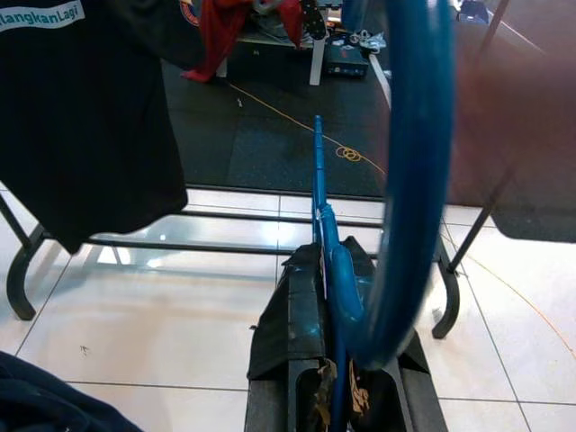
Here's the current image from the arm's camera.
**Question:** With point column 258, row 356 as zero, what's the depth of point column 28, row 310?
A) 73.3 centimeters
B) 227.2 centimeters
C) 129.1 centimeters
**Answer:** A

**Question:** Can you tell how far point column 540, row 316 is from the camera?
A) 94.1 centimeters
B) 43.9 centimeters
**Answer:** A

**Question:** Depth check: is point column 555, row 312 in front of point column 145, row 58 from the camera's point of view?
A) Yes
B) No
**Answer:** B

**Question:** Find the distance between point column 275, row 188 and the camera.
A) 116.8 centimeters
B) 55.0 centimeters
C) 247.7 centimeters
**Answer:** A

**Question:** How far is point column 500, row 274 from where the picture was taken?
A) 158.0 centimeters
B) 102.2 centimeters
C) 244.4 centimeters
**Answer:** B

